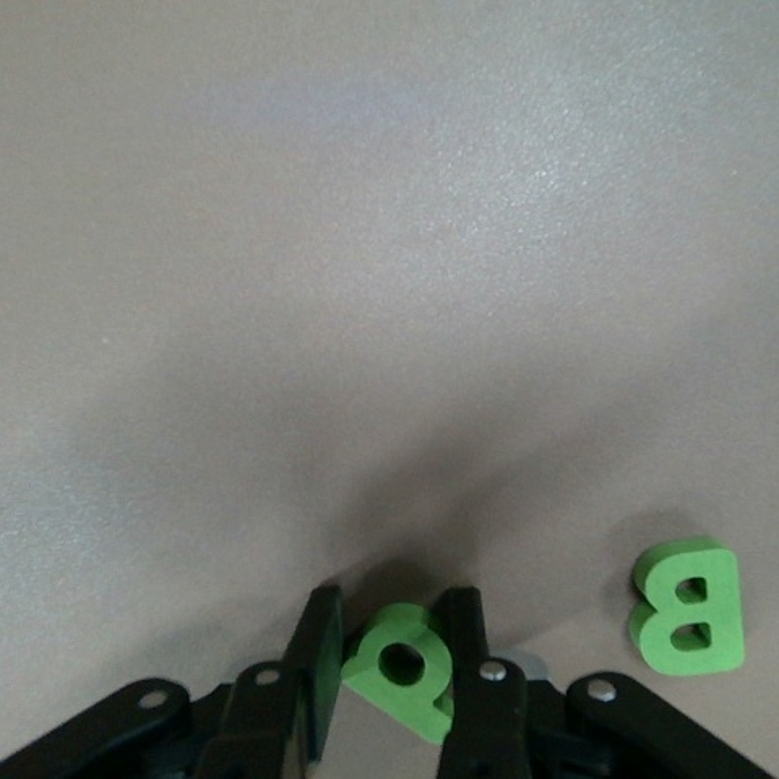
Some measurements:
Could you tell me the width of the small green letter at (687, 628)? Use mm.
24 mm
